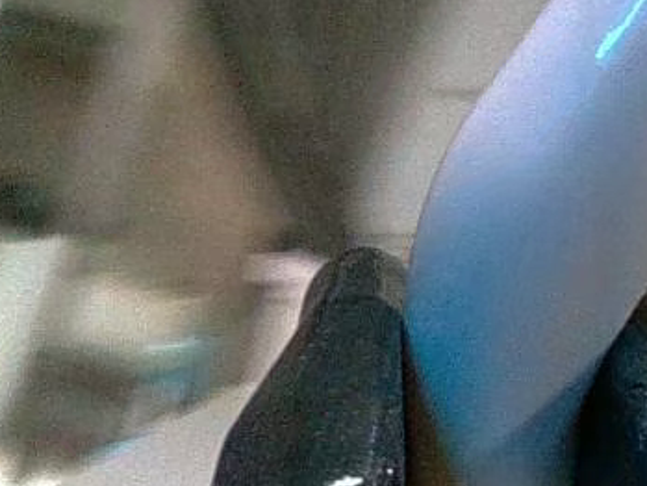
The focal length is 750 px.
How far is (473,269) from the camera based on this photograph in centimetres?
6.4

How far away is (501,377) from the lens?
0.222ft

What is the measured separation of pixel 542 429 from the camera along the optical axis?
6.9cm

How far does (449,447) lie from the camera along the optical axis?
0.073 meters

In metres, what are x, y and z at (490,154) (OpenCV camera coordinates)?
(0.014, -0.007, 0.061)

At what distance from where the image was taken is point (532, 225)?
0.061 m

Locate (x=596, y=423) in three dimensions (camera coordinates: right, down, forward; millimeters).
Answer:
(25, 17, 67)

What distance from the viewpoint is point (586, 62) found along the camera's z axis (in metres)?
0.058

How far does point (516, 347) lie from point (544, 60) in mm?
25

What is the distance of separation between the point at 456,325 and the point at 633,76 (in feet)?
0.086

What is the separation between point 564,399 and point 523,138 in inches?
0.98

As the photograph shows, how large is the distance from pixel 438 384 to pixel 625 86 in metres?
0.032

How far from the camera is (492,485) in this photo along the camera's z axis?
73mm

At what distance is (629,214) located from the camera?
0.060 m

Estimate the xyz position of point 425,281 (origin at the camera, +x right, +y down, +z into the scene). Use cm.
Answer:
(0.9, 0.3, 6.9)

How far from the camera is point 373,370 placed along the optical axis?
6.4cm

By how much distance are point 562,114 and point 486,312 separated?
0.061ft
